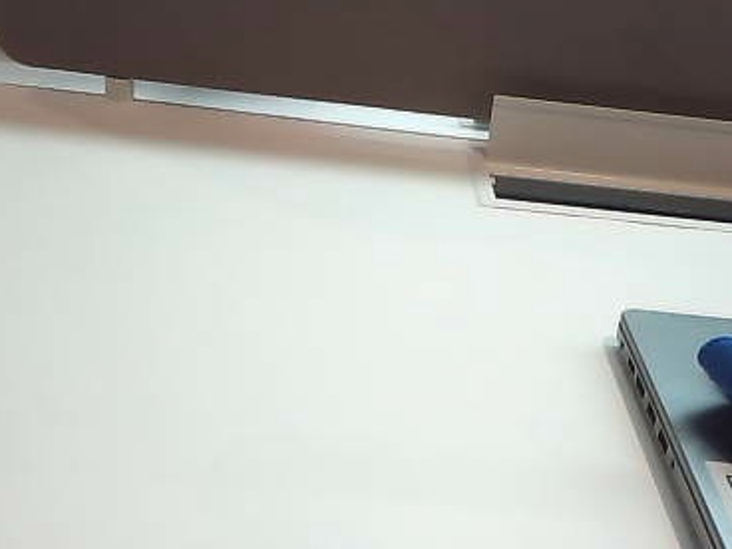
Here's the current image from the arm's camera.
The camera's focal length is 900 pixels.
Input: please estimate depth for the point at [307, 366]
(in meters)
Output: 0.454 m from the camera.
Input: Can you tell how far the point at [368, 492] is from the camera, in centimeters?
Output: Looks like 37.1 cm.
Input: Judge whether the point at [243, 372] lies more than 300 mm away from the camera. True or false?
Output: true
